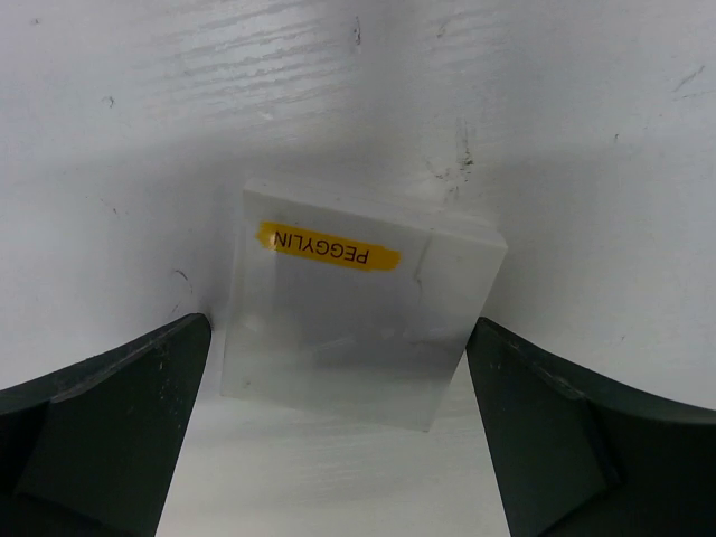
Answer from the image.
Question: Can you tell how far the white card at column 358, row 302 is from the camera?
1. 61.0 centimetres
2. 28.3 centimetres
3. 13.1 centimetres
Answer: 3. 13.1 centimetres

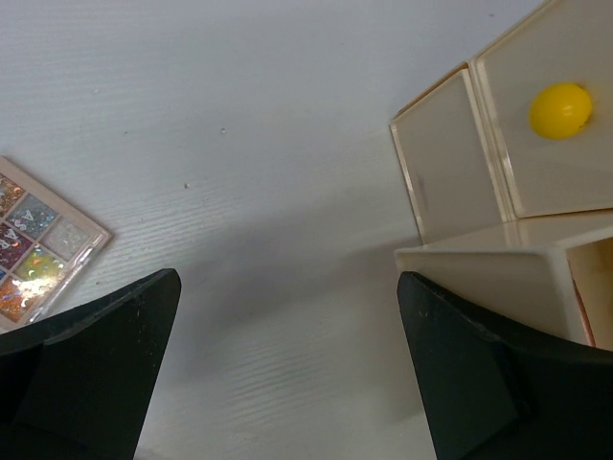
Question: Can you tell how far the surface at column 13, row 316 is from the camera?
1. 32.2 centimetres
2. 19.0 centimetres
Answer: 2. 19.0 centimetres

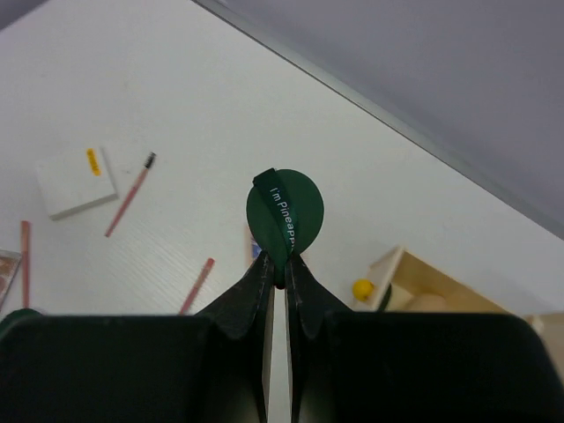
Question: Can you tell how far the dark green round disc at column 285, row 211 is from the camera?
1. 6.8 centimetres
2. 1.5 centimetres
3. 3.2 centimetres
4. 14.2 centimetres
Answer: 4. 14.2 centimetres

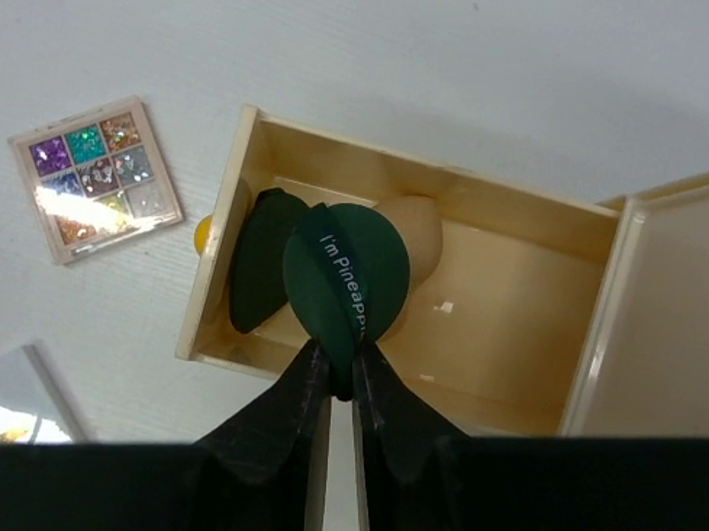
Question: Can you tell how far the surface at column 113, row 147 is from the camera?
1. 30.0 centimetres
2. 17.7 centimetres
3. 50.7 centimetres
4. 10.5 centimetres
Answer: 1. 30.0 centimetres

